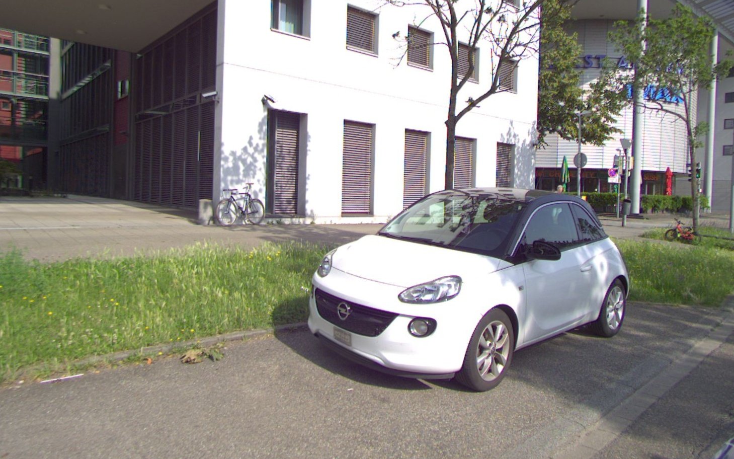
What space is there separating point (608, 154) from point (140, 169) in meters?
38.3

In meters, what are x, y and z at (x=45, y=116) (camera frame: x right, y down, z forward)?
(-25.94, -8.76, 38.46)

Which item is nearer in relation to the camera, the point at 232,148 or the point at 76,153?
the point at 232,148

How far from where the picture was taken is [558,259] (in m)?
4.52

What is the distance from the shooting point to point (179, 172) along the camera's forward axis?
19.1 metres

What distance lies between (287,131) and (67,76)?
30511 millimetres

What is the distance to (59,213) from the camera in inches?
564

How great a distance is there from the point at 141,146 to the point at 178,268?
18797mm

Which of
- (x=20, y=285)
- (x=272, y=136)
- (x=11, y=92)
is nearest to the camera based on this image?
(x=20, y=285)

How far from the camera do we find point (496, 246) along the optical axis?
405 cm

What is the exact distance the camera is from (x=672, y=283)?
25.3ft

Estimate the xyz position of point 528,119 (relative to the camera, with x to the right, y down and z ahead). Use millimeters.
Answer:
(7014, -4633, 21905)

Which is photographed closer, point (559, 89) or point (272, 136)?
point (272, 136)

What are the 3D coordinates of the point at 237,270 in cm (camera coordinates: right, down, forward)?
(-162, 48, 618)

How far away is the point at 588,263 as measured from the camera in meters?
4.87

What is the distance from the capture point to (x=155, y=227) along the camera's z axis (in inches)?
442

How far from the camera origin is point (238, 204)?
13033mm

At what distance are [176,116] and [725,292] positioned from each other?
18.0 meters

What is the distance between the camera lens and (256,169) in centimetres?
1335

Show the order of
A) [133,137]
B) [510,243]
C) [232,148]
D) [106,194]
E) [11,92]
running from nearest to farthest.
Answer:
[510,243] < [232,148] < [133,137] < [106,194] < [11,92]

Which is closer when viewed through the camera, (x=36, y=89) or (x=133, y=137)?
(x=133, y=137)

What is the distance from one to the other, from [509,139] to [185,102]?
43.0ft

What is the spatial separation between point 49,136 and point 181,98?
26.8m
